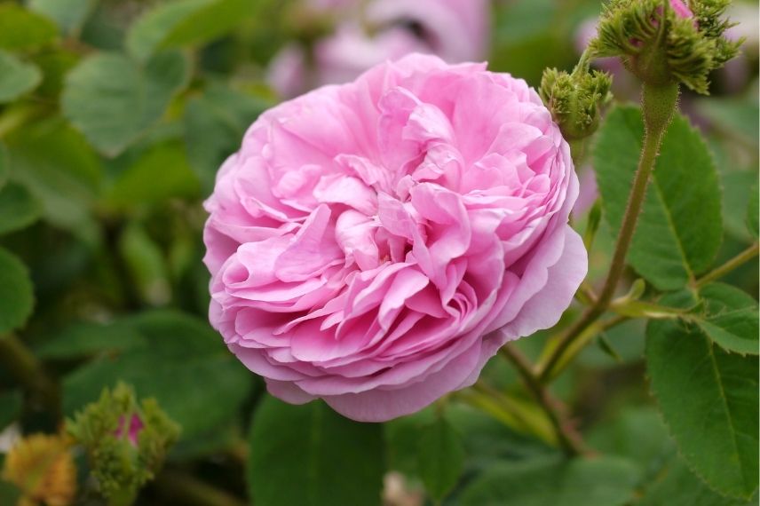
Input: What distance separates the bud cluster @ (123, 440) from the camera, in inches? Tell me briefly.
Output: Somewhere near 10.8 inches.
Input: How far is the pink rose flower @ (393, 236) from where the picture was taken, in inches? Tell me briefly.
Output: 10.0 inches from the camera.
Input: Does the bright green leaflet @ (667, 201) lie farther from the camera than the green flower bud @ (575, 98)?
Output: yes
Input: Estimate the distance between the camera and the green leaf @ (170, 373). [inches] Tell me briefly.
Output: Maybe 12.8 inches.
Input: What's the range from the camera to the hairy stem @ (651, 147), in inches? Tell me briefly.
Output: Around 9.7 inches.
Input: How long would a straight line from the pink rose flower @ (393, 236) to the hairy stem @ (651, 147) be, in inches? Tell me briefly.
Output: I'd say 2.0 inches.
